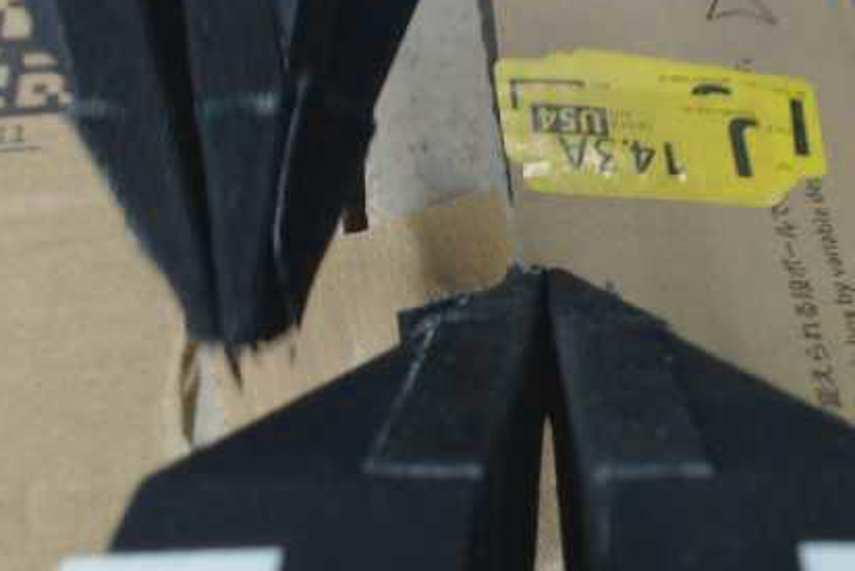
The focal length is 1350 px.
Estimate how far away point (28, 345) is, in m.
0.212
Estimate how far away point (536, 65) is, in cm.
24.9
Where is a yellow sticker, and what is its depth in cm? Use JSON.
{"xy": [594, 121], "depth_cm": 24.3}
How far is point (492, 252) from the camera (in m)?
0.224
